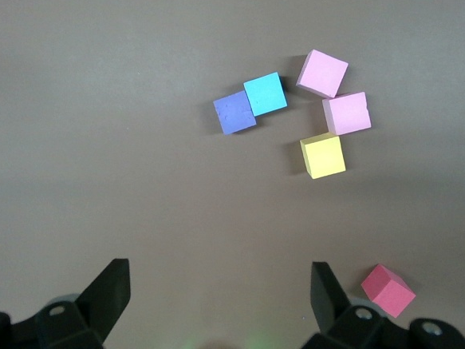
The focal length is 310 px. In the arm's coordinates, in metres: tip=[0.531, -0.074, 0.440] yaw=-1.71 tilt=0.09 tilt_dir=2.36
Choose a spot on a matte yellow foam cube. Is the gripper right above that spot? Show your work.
Matte yellow foam cube: pixel (321, 149)
Spot straight below the gripper: (247, 156)
Offset right in the image ≈ 0.132 m
Offset up in the image ≈ 0.018 m
Image right, in the arm's axes = (cos(yaw), sin(yaw)) = (cos(-1.71), sin(-1.71)) = (-0.139, -0.990)
Image up, in the arm's axes = (-sin(yaw), cos(yaw)) = (0.990, -0.139)
Move = offset right · image right + offset up · image up = 0.132 · (-0.139, -0.990) + 0.018 · (0.990, -0.139) = (-0.001, -0.133) m
Target = tip + move = (0.531, -0.074) + (-0.001, -0.133) = (0.530, -0.207) m
Distance to move = √((-0.001)² + (-0.133)²) = 0.133 m
Lined up (within 0.02 m)? 0.133 ≥ 0.02, so no
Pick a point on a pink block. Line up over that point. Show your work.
Pink block: pixel (323, 71)
Spot straight below the gripper: (247, 156)
Offset right in the image ≈ 0.131 m
Offset up in the image ≈ 0.150 m
Image right, in the arm's axes = (cos(yaw), sin(yaw)) = (cos(-1.71), sin(-1.71)) = (-0.139, -0.990)
Image up, in the arm's axes = (-sin(yaw), cos(yaw)) = (0.990, -0.139)
Move = offset right · image right + offset up · image up = 0.131 · (-0.139, -0.990) + 0.150 · (0.990, -0.139) = (0.130, -0.151) m
Target = tip + move = (0.531, -0.074) + (0.130, -0.151) = (0.661, -0.225) m
Distance to move = √(0.130² + (-0.151)²) = 0.199 m
Lined up before moving (within 0.02 m)? 0.199 ≥ 0.02, so no
